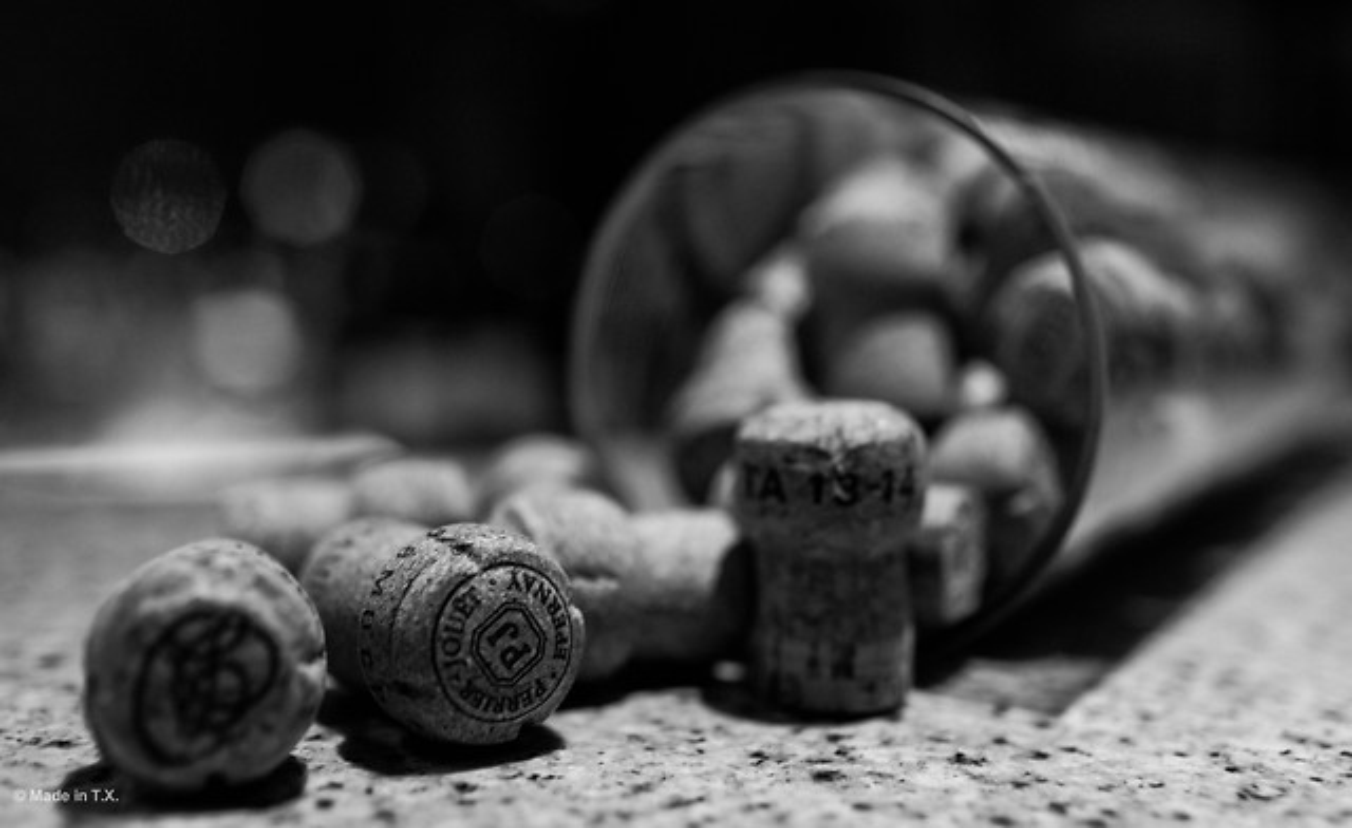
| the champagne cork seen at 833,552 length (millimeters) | 48 |
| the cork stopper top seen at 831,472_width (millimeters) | 28 |
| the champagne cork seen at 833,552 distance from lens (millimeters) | 305 |
